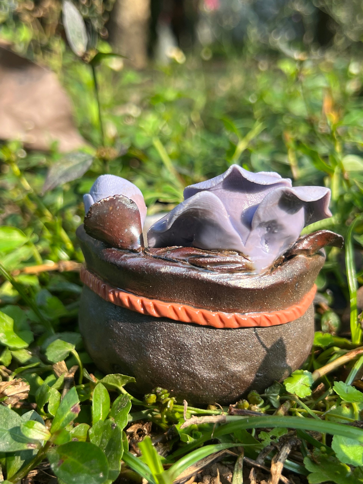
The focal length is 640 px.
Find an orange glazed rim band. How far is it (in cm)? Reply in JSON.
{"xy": [192, 311], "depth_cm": 17.8}
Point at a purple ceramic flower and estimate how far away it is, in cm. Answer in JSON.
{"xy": [242, 215], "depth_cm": 18.5}
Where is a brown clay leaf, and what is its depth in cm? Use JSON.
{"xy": [204, 258], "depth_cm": 17.9}
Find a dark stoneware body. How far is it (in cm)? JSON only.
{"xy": [187, 342], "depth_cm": 18.0}
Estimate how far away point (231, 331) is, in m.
0.180
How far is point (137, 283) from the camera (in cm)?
18.0
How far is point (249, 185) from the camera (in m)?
0.185
